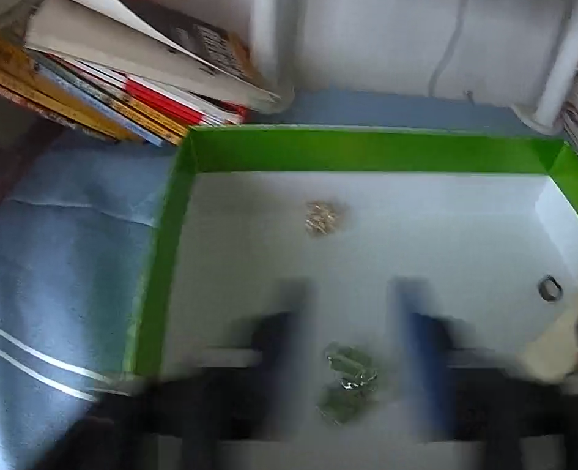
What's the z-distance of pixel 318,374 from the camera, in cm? 19.1cm
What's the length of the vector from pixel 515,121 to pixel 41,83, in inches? 20.5in
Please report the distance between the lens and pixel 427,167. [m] 0.241m
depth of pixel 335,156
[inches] 9.2in
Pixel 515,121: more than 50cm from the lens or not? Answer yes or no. no
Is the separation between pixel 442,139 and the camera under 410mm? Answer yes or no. yes
